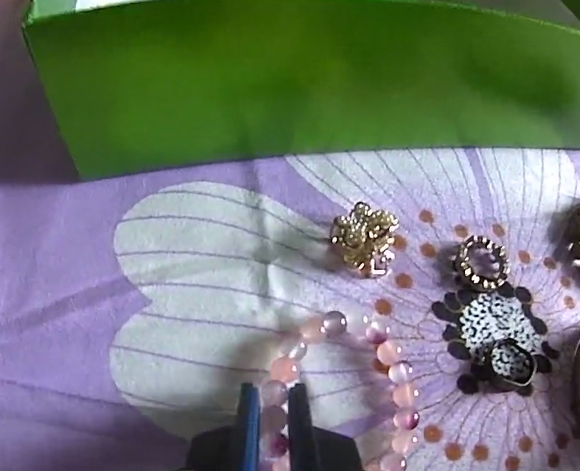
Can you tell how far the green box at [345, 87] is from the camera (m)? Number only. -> 0.146
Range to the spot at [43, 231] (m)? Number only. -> 0.147
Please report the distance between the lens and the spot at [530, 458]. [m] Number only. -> 0.129
